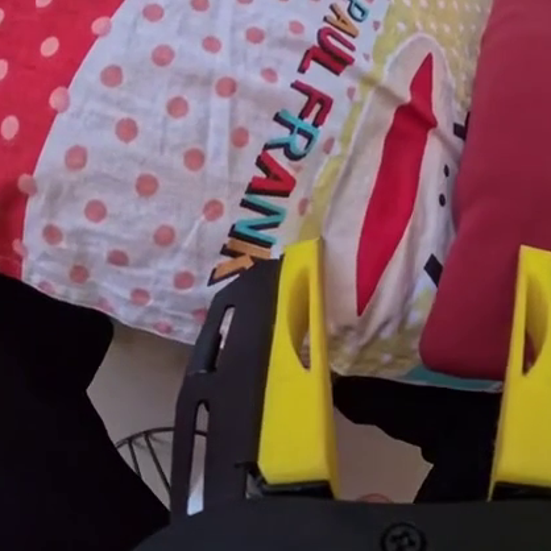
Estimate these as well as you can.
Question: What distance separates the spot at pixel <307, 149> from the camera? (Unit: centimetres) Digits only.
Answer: 17.7

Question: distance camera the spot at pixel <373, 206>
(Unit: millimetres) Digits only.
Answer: 196

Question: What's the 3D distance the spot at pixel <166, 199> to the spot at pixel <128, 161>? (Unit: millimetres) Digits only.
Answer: 22

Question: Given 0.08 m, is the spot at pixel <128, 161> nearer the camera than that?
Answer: No

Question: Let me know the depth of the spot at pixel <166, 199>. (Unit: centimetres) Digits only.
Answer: 15.6

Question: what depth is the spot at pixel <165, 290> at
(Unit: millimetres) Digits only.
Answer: 173

